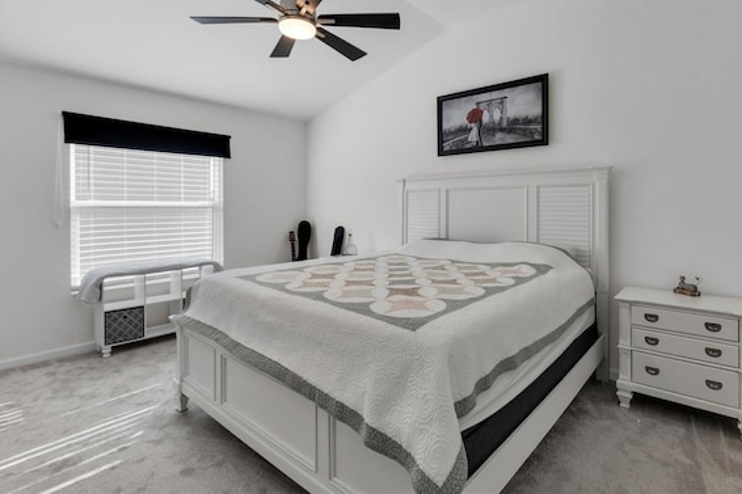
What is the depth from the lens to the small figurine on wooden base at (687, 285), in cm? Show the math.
Opposite edges: (673, 291), (700, 291)
Actual span across the line of sight: about 17.6 cm
Span in the image = 700 - 673 = 27 px
Focal length: about 370 px
Depth = focal length * actual span / span in the image = 370 * 17.6 / 27 = 241.2 cm
